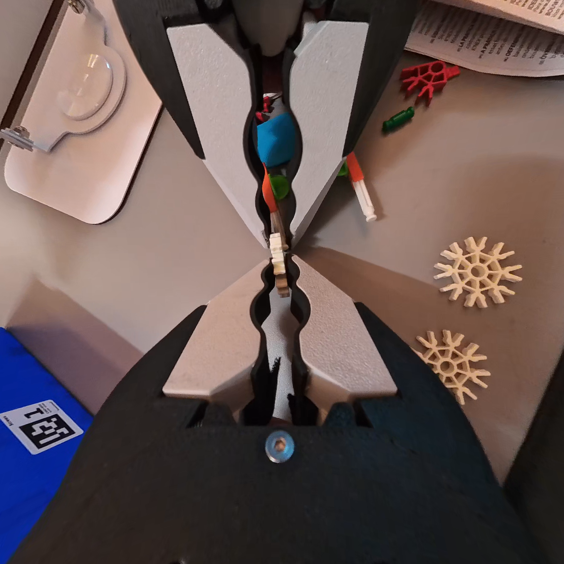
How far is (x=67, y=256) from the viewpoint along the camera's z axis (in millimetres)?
213

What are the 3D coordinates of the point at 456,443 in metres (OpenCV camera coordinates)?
(0.039, 0.036, 0.053)

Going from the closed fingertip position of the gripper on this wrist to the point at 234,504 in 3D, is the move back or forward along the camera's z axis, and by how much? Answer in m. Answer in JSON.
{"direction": "back", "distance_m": 0.110}

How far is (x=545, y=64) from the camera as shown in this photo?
130 mm

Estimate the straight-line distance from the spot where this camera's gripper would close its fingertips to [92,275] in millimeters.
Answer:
172

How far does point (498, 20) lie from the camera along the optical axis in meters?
0.141

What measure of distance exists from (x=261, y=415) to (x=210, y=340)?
100 millimetres

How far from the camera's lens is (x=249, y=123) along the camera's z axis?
0.095 m

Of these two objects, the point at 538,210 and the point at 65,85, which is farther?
the point at 65,85

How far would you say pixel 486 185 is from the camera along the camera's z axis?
0.134 m

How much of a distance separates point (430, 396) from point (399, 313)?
0.272 feet

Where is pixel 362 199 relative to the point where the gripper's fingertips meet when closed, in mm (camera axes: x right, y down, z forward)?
(48, -34, -11)

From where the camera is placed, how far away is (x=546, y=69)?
12.8 cm

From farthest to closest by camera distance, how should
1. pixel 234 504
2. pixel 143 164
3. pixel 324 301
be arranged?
1. pixel 143 164
2. pixel 324 301
3. pixel 234 504

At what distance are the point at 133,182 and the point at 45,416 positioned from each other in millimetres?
186

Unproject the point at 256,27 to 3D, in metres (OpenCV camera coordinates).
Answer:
(-0.010, -0.097, 0.090)

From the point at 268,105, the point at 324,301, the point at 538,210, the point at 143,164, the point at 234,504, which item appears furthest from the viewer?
the point at 143,164

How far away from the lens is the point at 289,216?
0.130m

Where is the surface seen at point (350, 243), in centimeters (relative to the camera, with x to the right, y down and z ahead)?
(4.3, -2.5, 15.0)

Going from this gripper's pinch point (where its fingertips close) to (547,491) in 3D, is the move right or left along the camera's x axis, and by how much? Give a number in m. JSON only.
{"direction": "right", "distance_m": 0.116}

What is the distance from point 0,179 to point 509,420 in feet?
1.540

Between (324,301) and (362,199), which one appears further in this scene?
(362,199)

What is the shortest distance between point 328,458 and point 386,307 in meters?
0.109

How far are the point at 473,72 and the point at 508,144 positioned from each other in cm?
5.0

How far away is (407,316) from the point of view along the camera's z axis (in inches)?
5.41

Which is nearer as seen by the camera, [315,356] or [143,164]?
[315,356]

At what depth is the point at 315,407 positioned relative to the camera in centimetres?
14.4
